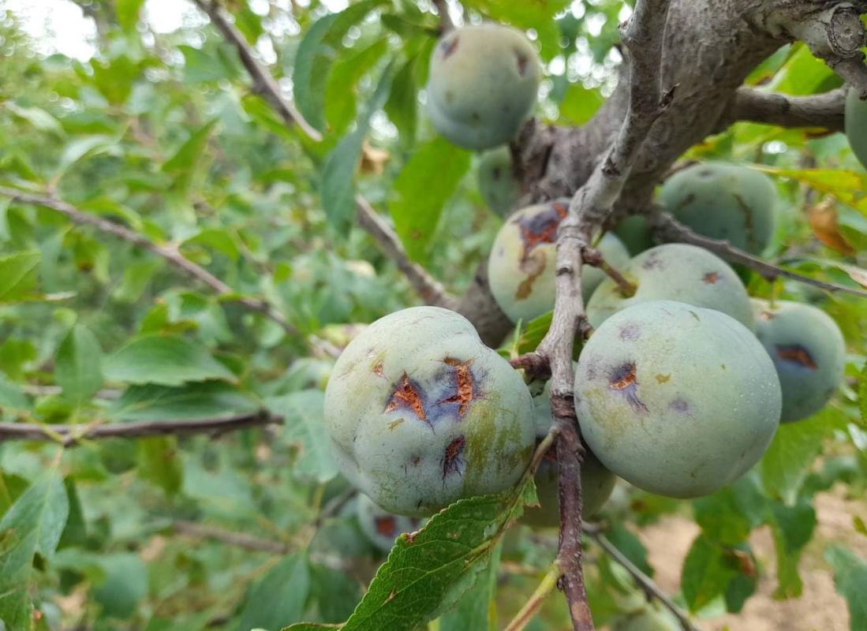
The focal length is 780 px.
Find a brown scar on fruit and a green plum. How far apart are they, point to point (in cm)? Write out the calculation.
Brown scar on fruit: pixel (461, 385), depth ≈ 14.6 cm
Green plum: pixel (677, 397), depth ≈ 14.2 cm
Offset in the image plane ≈ 3.9 cm
Depth offset = 14.6 - 14.2 = 0.4 cm
Distance = sqrt(offset in the image plane^2 + depth offset^2) = sqrt(3.9^2 + 0.4^2) = 3.9 cm
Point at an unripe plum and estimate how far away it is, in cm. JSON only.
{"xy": [427, 412], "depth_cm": 14.4}
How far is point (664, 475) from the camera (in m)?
0.144
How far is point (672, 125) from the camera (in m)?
0.192
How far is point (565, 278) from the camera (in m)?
0.161
